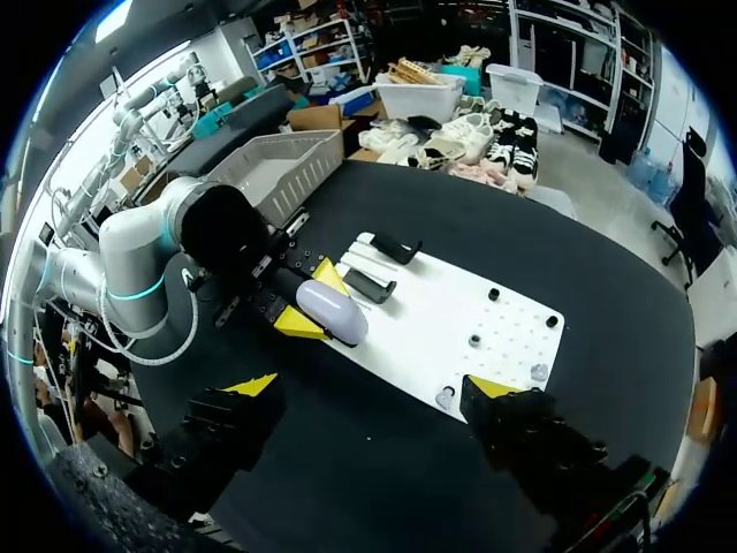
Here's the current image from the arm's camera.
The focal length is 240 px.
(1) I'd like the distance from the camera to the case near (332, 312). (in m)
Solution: 0.148 metres
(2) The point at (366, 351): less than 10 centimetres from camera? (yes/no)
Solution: no
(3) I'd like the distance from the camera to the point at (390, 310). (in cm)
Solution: 28.0 centimetres
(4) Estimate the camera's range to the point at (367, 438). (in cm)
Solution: 22.2 centimetres
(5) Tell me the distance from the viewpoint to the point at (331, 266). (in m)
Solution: 0.179 metres
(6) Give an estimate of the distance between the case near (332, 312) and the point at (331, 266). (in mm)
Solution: 45 millimetres
